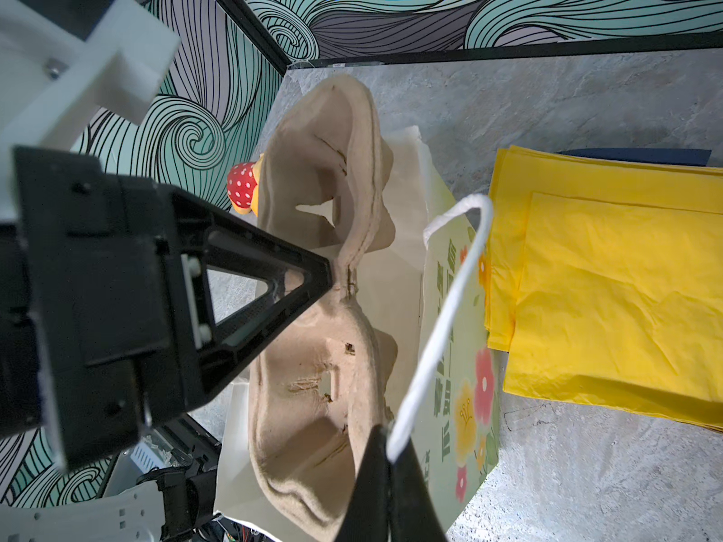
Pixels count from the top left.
Query: What's the depth to the spot at pixel (37, 164) (m)? No need to be exact. Format: JSON
Result: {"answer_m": 0.07}
Query: which of the spot at pixel (650, 42) and the spot at pixel (674, 181) does the camera see from farther away
Format: JSON
Result: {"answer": "spot at pixel (650, 42)"}
Query: Estimate the real-world distance between the spot at pixel (650, 42) and the spot at pixel (373, 338). (in m) No need to be exact. Format: JSON
Result: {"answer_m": 0.55}
Query: Please compare the spot at pixel (638, 179) and the spot at pixel (577, 70) and say which is nearer to the camera. Format: JSON
Result: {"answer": "spot at pixel (638, 179)"}
Query: I'd like to know the distance between the spot at pixel (638, 179) and the spot at pixel (535, 92). (in m) No need to be exact. Format: JSON
Result: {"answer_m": 0.22}
Query: Quick one: depth of the spot at pixel (535, 92) (m)? No need to be exact. Format: JSON
Result: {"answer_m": 0.42}
